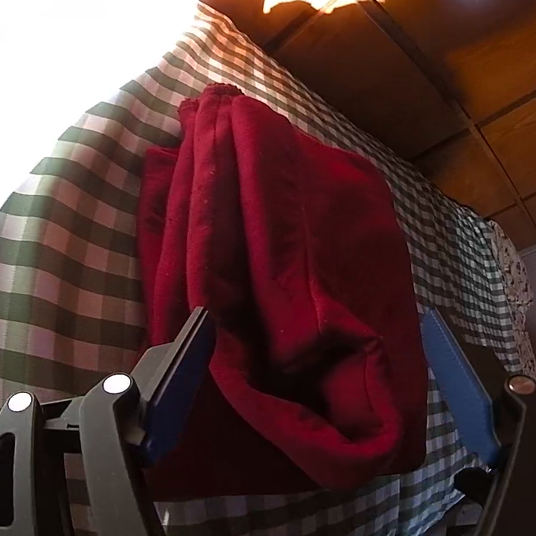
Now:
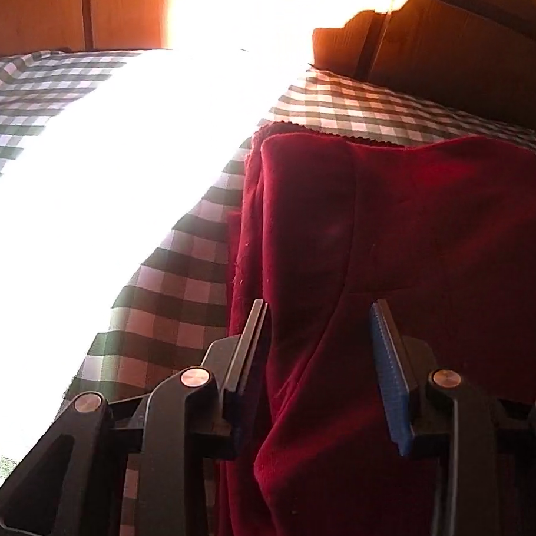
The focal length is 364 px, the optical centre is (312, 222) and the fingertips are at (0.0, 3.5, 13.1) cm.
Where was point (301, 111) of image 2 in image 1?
[218, 68]
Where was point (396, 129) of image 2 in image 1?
[289, 115]
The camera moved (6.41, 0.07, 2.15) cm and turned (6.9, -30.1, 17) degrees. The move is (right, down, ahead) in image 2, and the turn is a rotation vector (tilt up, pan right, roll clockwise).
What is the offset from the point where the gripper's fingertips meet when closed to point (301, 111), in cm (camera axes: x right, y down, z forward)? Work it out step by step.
Same point in image 1: (218, 68)
Lens distortion: too large to triangulate
Estimated depth ≈ 33.8 cm
Right of the camera ≈ -1.1 cm
Down from the camera ≈ -10.6 cm
From the fingertips = (right, down, depth) - fingertips = (-1.1, -10.6, 33.8) - (0.0, 3.5, 13.1) = (-1.1, -14.1, 20.7) cm
Between the fingers? no
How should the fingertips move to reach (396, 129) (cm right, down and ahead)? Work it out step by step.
Same point in image 1: (289, 115)
Lens distortion: too large to triangulate
Estimated depth ≈ 35.1 cm
Right of the camera ≈ 8.4 cm
Down from the camera ≈ -9.3 cm
From the fingertips = (right, down, depth) - fingertips = (8.4, -9.3, 35.1) - (0.0, 3.5, 13.1) = (8.4, -12.8, 22.0) cm
Between the fingers? no
